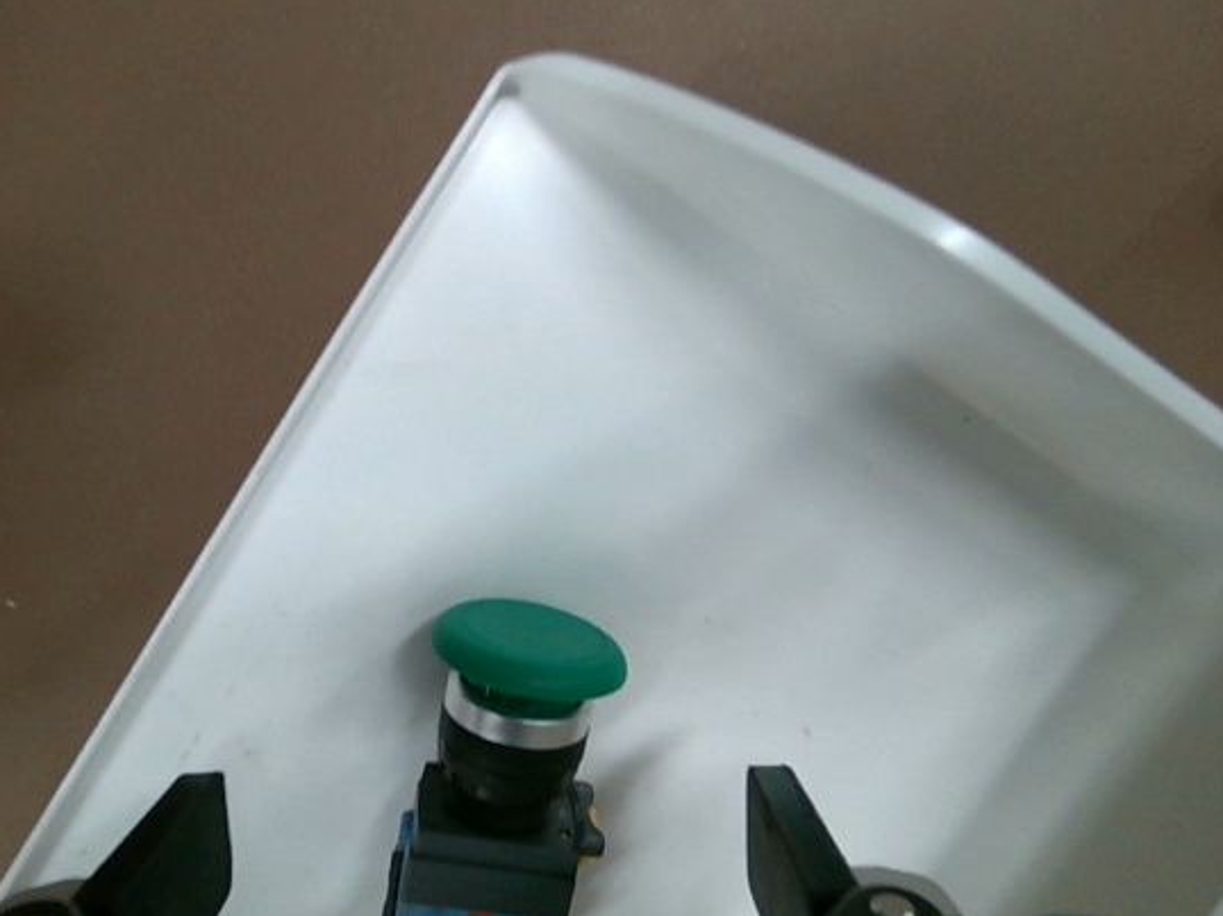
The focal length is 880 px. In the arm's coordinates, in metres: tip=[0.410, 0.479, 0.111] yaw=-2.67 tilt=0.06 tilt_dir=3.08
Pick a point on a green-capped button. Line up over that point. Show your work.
Green-capped button: pixel (523, 719)
Going straight down, the gripper lands at: (488, 779)
Offset right in the picture ≈ 0.007 m
Offset up in the picture ≈ 0.012 m
Picture right, in the arm's axes = (cos(yaw), sin(yaw)) = (cos(-2.67), sin(-2.67)) = (-0.891, -0.454)
Picture up, in the arm's axes = (-sin(yaw), cos(yaw)) = (0.454, -0.891)
Move = offset right × picture right + offset up × picture up = 0.007 × (-0.891, -0.454) + 0.012 × (0.454, -0.891) = (-0.001, -0.014) m
Target = tip + move = (0.410, 0.479) + (-0.001, -0.014) = (0.409, 0.465) m
Distance to move = √((-0.001)² + (-0.014)²) = 0.014 m
Lined up before moving (within 0.02 m)? 0.014 < 0.02, so yes
